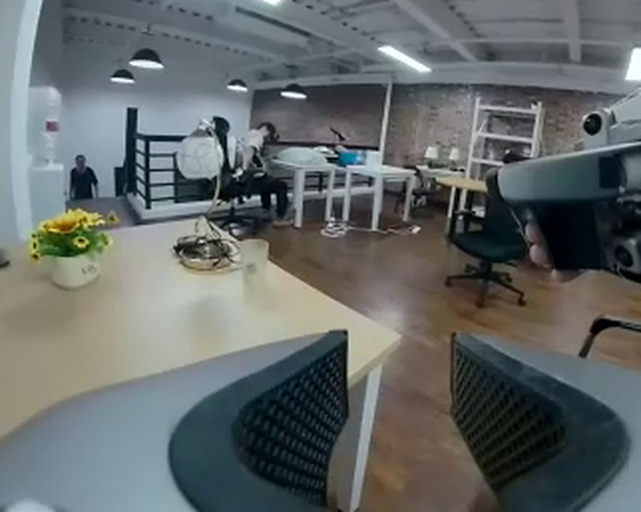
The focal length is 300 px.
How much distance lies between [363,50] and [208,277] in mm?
5000

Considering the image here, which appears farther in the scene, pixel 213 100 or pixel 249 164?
pixel 213 100

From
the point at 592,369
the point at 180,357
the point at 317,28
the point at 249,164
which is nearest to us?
the point at 592,369

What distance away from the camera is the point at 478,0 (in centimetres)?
233.4

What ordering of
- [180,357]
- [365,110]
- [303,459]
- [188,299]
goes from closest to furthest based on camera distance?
[303,459] < [180,357] < [188,299] < [365,110]

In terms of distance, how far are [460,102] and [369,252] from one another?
331.6cm

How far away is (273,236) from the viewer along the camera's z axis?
3.49 metres

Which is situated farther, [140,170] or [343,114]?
[343,114]

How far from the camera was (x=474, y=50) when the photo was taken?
3.47 metres

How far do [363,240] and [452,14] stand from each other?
3.14 meters

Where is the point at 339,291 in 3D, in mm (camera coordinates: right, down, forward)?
(143, 284, 2402)

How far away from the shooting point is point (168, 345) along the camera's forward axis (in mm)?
575

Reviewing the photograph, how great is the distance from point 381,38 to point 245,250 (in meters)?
5.00

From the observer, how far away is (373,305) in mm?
2221

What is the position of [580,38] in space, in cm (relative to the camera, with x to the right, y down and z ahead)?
(297.0, -248.7, 207.1)

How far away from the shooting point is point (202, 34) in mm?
4173

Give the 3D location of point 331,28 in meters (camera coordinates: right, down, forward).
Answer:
(0.015, -3.427, 3.809)

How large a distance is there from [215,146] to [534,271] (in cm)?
319.5

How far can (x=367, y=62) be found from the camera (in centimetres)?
483.2

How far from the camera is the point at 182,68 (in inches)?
196.33

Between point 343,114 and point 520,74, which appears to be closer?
point 520,74

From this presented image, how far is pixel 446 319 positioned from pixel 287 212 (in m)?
2.71

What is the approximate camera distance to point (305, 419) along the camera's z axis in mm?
86
